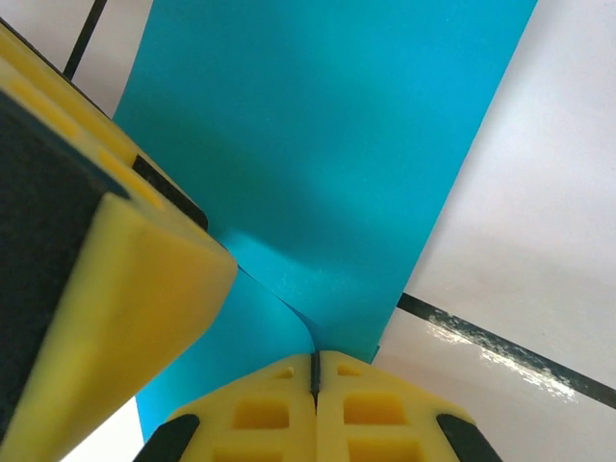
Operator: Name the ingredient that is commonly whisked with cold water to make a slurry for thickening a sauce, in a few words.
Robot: Cornstarch
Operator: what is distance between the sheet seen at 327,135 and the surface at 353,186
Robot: 1.5 centimeters
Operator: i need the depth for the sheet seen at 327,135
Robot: 9.8 centimeters
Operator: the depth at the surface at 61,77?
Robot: 7.4 centimeters
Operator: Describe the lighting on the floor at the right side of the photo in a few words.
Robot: Bright, with some glare
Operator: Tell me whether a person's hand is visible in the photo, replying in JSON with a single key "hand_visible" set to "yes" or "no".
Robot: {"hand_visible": "no"}
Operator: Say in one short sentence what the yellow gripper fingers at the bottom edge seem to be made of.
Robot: They seem to be made of molded or printed plastic.
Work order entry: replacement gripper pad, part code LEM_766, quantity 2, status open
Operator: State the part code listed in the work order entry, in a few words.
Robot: LEM_766
